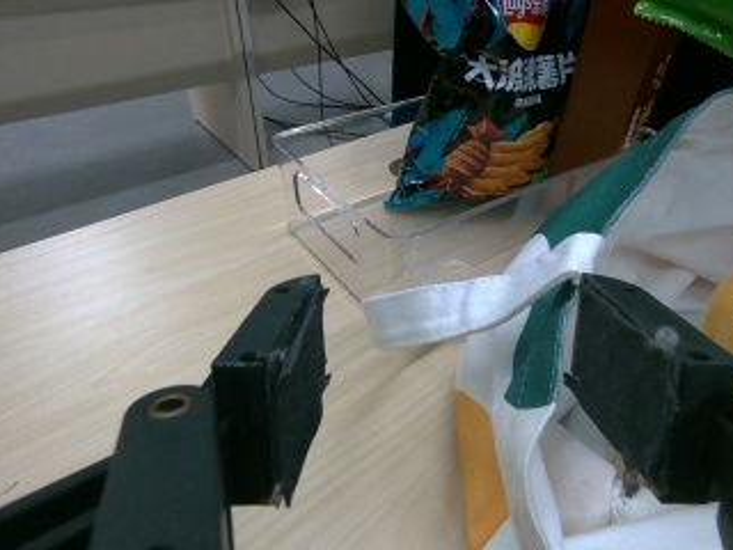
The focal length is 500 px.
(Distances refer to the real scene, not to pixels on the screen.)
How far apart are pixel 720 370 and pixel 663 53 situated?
0.334 meters

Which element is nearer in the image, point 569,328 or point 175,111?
point 569,328

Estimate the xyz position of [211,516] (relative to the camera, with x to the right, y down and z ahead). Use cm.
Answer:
(-1.5, 2.3, 5.0)

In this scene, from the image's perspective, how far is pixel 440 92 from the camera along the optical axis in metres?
0.357

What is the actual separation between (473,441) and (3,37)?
143.0 centimetres

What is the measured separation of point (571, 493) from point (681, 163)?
0.189 m

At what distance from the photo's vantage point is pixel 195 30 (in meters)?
1.418

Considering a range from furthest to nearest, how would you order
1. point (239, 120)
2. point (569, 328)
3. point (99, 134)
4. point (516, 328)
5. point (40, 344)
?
1. point (99, 134)
2. point (239, 120)
3. point (40, 344)
4. point (516, 328)
5. point (569, 328)

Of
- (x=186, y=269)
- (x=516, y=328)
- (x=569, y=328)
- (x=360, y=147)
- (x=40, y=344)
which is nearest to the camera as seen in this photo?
(x=569, y=328)

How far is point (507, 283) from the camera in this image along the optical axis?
185mm

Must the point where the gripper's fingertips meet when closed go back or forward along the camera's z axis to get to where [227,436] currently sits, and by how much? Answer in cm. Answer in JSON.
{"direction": "back", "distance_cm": 4.1}

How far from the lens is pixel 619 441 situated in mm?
83

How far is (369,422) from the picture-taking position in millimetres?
270

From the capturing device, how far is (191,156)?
6.083ft

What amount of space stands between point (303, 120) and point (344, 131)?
5.748 ft

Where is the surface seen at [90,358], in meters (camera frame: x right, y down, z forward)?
(-0.161, 0.049, 0.306)

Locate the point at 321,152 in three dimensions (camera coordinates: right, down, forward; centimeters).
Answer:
(-3.4, -9.5, 39.0)

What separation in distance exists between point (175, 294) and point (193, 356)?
61mm

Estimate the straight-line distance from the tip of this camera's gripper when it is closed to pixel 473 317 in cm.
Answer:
8.3

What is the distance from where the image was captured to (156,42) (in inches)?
54.16

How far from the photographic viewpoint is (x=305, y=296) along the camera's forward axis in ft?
0.292

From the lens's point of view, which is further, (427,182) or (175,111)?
(175,111)

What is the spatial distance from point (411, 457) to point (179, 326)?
0.169 meters

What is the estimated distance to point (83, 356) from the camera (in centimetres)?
30.9

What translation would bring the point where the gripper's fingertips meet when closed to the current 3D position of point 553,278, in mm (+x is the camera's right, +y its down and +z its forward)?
(43, -6, 49)

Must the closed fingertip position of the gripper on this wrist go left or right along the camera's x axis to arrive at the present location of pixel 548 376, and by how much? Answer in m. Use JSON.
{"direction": "right", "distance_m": 0.036}

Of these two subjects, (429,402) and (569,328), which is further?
(429,402)
